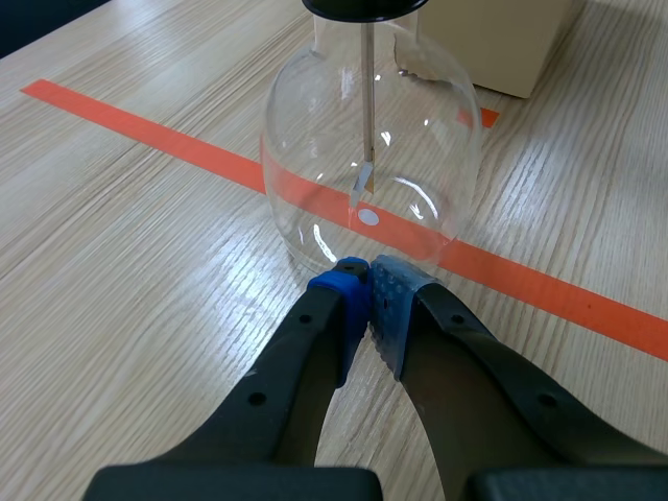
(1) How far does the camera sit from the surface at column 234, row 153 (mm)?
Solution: About 260 mm.
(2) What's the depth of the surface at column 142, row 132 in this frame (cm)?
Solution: About 27.9 cm.
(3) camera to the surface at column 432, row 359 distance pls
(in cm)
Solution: About 10.6 cm.
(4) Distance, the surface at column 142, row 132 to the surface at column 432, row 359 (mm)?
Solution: About 260 mm.
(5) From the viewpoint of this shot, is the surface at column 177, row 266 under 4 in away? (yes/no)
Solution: No.
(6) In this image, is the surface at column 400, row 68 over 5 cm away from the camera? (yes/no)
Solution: Yes.
